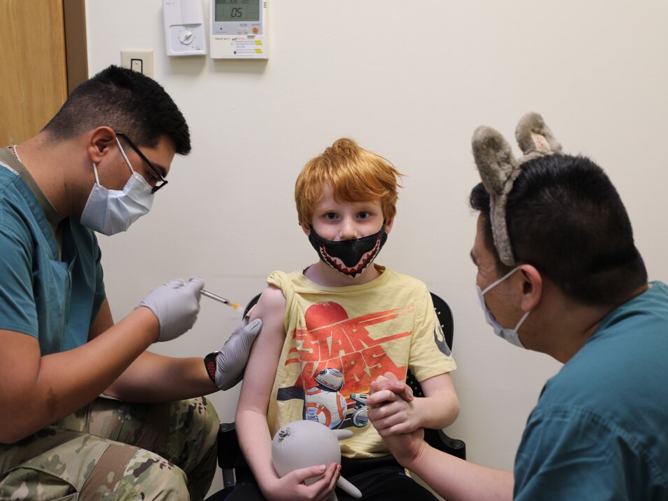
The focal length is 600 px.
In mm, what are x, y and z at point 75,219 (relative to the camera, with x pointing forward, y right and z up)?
(1468, -628, 76)

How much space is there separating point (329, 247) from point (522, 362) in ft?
2.70

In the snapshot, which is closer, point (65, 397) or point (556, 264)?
point (556, 264)

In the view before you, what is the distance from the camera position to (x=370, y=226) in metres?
1.44

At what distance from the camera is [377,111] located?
1797 mm

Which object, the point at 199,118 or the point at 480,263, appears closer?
the point at 480,263

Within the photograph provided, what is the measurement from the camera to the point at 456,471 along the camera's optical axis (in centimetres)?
127

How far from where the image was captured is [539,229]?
2.94ft

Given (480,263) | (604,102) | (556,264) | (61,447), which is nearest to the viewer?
(556,264)

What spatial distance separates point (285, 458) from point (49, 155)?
0.83 m

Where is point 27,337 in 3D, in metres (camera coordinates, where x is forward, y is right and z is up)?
(1.14, -0.58, -0.16)

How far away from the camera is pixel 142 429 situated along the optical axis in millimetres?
1558

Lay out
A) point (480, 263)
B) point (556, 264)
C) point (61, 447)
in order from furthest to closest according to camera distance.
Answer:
point (61, 447)
point (480, 263)
point (556, 264)

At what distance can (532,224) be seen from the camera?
904 mm

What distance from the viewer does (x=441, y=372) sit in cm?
146

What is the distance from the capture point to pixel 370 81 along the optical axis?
1.79 m

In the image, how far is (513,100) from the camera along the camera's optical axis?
175cm

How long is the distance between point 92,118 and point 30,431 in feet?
2.17

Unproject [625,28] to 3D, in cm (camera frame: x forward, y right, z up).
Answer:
(171, 84, 64)

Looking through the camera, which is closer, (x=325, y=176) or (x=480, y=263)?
(x=480, y=263)

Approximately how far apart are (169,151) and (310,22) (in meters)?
0.65

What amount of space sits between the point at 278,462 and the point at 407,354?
1.36 ft

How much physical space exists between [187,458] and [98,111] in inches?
36.8
